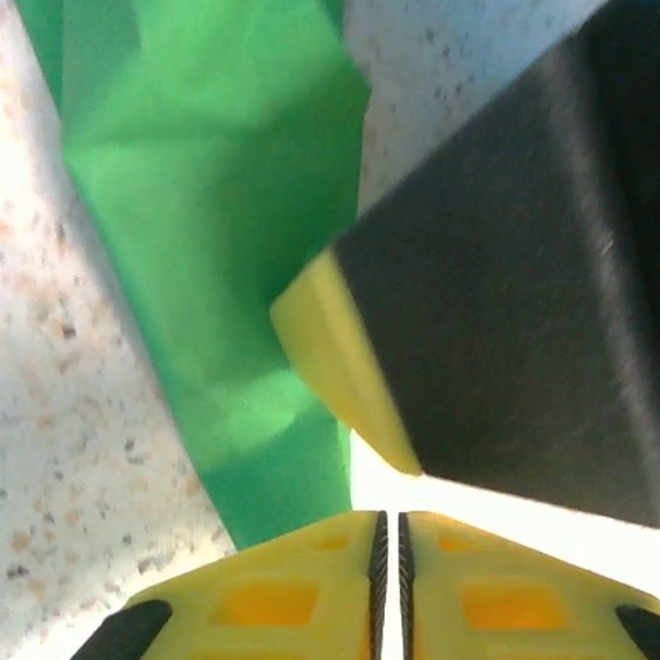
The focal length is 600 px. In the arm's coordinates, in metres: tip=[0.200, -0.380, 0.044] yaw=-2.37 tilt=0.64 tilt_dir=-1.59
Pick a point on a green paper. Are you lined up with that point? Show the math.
Green paper: at (208, 90)
Where the gripper would land if lowered vertically: (326, 487)
Error right in the image: about -0.024 m
Error up in the image: about 0.072 m
Image right, in the arm's axes = (cos(yaw), sin(yaw)) = (cos(-2.37), sin(-2.37)) = (-0.717, -0.697)
Image up, in the arm's axes = (-sin(yaw), cos(yaw)) = (0.697, -0.717)
Move = error right * image right + error up * image up = -0.024 * (-0.717, -0.697) + 0.072 * (0.697, -0.717) = (0.067, -0.035) m
New position = tip + move = (0.200, -0.380) + (0.067, -0.035) = (0.267, -0.415) m
Distance to move = sqrt(0.067^2 + (-0.035)^2) = 0.076 m
Lined up (within 0.02 m)? 0.076 >= 0.02, so no
